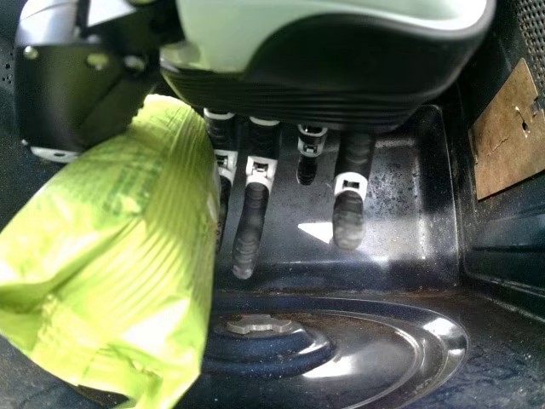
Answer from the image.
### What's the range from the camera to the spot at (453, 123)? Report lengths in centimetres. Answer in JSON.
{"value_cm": 25.7}

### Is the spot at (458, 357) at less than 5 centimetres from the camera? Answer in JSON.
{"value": false}

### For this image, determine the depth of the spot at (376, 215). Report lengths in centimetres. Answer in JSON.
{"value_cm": 30.8}

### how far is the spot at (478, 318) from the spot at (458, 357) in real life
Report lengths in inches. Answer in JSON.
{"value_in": 2.3}

